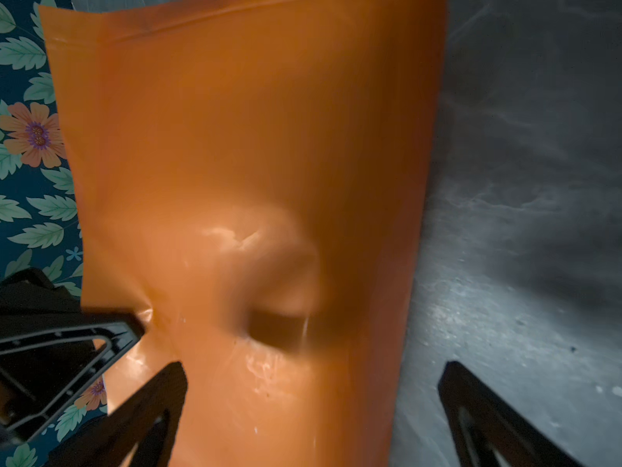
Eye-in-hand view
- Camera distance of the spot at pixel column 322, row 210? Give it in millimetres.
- 87 millimetres.
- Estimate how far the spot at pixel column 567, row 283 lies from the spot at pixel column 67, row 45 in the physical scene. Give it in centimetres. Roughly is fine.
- 24 centimetres.
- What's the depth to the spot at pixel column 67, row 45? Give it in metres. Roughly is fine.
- 0.12 metres.
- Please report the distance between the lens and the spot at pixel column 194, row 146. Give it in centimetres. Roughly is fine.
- 10 centimetres.
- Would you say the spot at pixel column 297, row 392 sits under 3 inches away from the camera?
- Nope.
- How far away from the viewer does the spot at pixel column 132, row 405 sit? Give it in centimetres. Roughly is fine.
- 7 centimetres.
